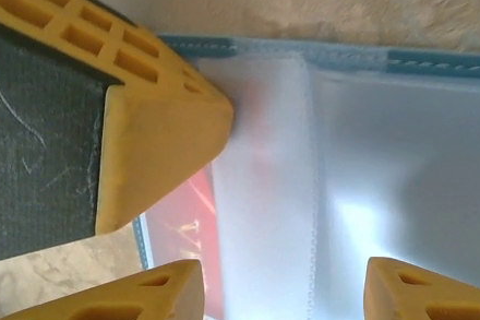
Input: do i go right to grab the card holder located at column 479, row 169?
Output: Yep
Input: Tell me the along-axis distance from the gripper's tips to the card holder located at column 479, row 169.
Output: The card holder located at column 479, row 169 lies ahead of the gripper tips, along the gripper axis, by 0.8 centimetres.
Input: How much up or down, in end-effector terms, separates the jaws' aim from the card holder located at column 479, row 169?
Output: In gripper coordinates, the vertical delta from the gripper's pointing axis to the card holder located at column 479, row 169 is 2.3 centimetres up.
